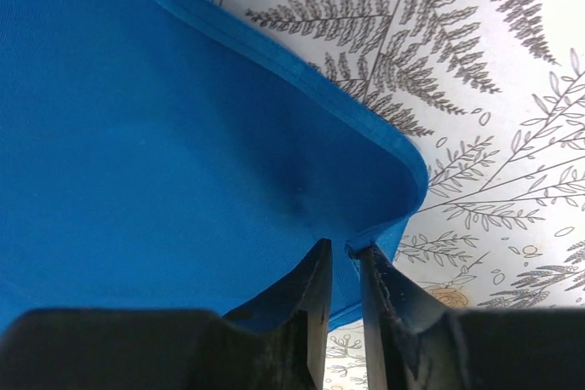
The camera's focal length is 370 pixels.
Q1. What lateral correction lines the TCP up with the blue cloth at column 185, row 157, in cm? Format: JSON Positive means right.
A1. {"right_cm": -6.6}

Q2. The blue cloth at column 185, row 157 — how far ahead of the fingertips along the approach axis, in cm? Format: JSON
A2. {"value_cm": 2.9}

